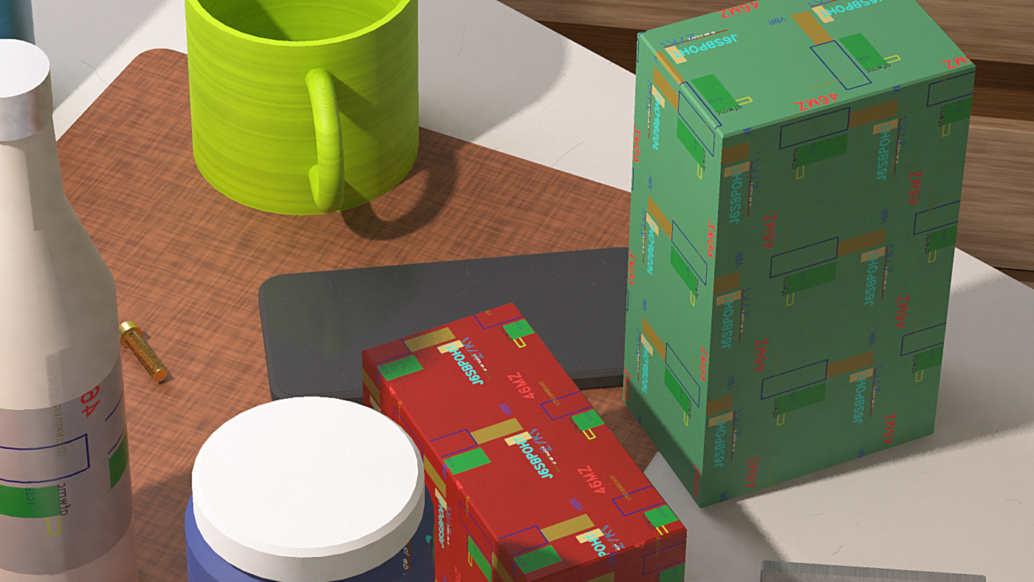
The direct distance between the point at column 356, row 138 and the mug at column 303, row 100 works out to 0.03 m.
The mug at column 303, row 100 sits 1.42 m from the camera.
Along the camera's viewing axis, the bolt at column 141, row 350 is 1.39 m out.
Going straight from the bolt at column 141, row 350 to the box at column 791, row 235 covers 0.27 m.
